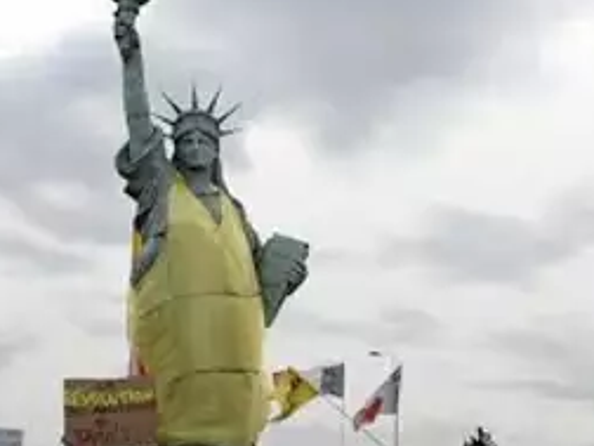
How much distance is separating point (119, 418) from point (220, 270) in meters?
2.80

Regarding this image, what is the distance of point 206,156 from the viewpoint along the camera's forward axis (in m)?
24.6

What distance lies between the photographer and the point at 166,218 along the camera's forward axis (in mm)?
24223

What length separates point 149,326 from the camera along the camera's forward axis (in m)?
24.2

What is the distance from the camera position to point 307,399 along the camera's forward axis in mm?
27776

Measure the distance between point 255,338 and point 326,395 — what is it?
543cm

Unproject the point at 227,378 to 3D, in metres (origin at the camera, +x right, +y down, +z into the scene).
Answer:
(-0.90, 2.02, 23.49)

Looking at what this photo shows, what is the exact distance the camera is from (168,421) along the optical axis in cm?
2363

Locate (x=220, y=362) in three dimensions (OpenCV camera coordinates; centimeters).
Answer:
(-99, 180, 2348)

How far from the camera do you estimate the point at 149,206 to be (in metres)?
25.0

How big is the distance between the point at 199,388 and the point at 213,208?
247cm

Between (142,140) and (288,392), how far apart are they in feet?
16.2

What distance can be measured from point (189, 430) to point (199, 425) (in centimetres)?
14

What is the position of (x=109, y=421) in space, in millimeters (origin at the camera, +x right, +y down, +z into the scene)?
(-2262, 2395, 21973)

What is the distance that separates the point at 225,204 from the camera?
24538 mm

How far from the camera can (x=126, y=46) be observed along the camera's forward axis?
997 inches

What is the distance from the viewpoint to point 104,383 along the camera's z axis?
22.2 m

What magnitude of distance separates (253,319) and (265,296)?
1.36 meters
